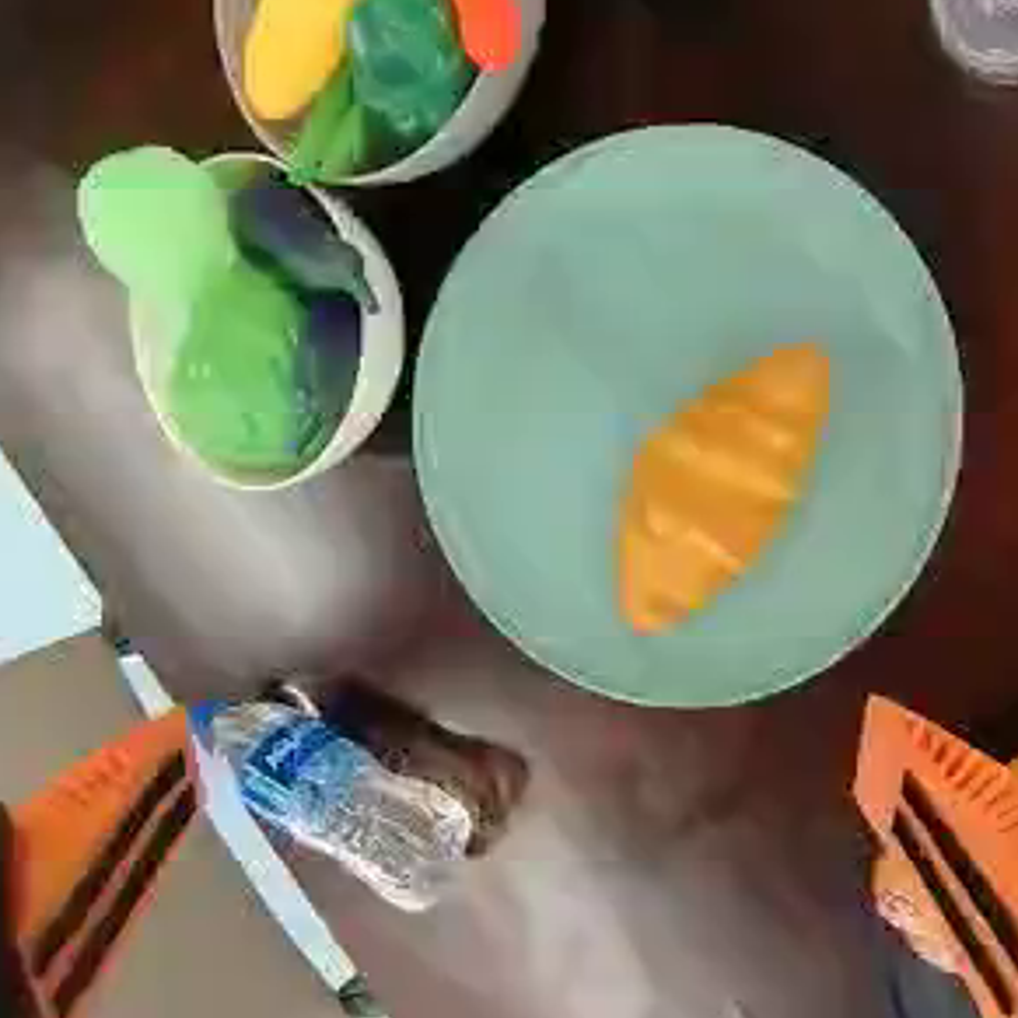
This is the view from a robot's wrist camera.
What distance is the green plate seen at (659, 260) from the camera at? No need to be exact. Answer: 37 centimetres.
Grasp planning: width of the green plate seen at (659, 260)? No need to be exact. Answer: 25 centimetres.
